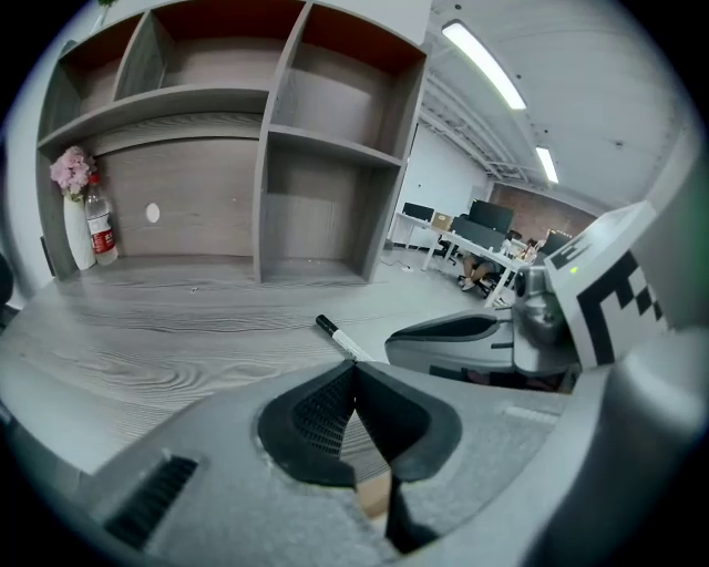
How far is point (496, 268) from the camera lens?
6.946ft

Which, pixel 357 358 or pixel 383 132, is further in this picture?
pixel 383 132

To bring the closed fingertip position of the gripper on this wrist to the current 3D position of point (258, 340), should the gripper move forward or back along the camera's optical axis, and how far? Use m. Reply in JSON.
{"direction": "forward", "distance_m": 0.088}

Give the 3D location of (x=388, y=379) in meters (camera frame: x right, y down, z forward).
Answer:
(0.017, 0.051, 0.079)

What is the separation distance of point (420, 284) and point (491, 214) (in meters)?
1.343

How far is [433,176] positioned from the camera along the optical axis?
3.186 metres

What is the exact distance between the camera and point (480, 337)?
9.4 cm

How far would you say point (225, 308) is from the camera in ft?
0.738

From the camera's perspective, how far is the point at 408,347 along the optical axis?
0.394 ft

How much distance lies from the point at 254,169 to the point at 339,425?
1.454 feet

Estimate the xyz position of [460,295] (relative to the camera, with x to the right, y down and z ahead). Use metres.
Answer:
(1.547, 0.206, 2.213)

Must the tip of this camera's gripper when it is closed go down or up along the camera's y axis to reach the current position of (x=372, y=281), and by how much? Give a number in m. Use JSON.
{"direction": "up", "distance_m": 0.052}

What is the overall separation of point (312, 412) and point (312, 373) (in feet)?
0.075

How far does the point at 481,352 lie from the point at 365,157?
1.151 feet

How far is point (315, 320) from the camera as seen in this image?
25.8cm

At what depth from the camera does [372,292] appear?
37.2 cm

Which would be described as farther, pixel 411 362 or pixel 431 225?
pixel 431 225

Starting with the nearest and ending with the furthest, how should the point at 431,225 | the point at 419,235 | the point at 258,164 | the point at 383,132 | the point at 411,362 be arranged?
the point at 411,362, the point at 258,164, the point at 383,132, the point at 431,225, the point at 419,235

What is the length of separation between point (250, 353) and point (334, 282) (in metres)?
0.226

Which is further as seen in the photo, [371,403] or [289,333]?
[289,333]

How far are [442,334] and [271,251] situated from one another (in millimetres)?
412

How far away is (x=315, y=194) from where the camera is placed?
14.68 inches

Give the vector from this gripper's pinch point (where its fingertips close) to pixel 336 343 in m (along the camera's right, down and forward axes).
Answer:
(-0.034, 0.036, 0.118)

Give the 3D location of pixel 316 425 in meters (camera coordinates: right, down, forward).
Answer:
(-0.019, 0.070, 0.065)

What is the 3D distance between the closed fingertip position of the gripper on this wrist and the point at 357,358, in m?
0.112

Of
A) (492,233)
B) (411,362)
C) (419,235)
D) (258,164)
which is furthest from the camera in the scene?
(419,235)

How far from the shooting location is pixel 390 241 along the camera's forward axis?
10.656 feet
